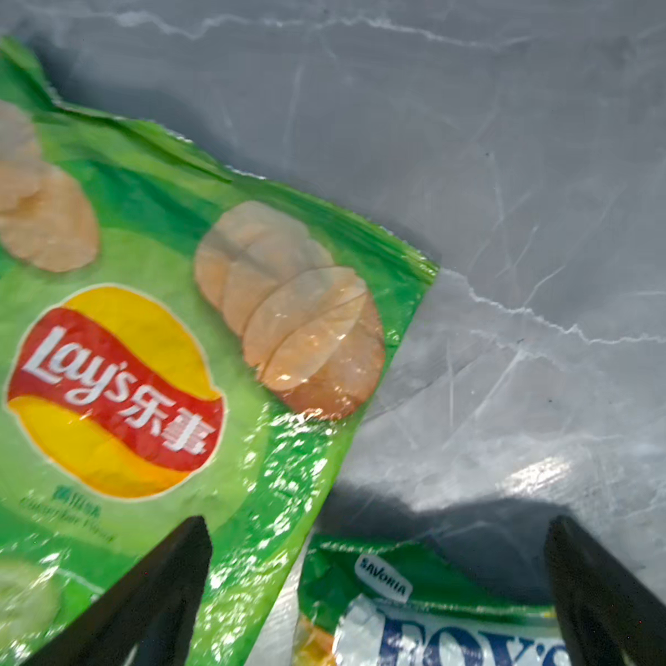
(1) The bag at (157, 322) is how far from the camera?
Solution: Maybe 13.5cm.
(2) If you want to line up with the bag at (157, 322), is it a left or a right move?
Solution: Confirmed: left.
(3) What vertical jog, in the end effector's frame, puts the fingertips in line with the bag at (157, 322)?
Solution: Shift 2.7cm up to line up.
